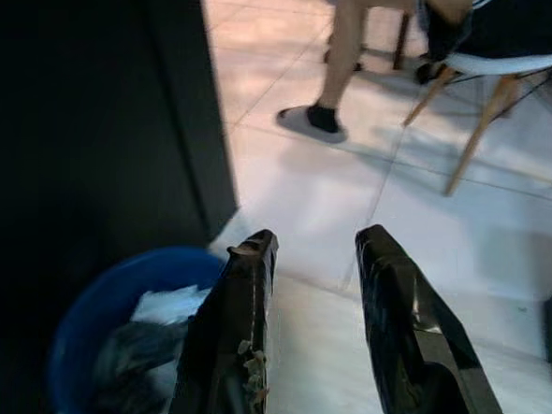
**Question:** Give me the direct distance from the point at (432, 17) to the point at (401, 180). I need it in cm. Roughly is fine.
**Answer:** Just about 42 centimetres.

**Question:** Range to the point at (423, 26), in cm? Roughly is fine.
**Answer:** 87 centimetres.

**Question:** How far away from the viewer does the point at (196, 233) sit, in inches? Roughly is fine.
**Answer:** 33 inches or so.

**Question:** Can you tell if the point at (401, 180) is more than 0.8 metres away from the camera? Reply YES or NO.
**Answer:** YES

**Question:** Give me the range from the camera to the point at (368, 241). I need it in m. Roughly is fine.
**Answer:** Maybe 0.09 metres.

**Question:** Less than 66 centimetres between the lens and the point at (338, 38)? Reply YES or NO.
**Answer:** NO

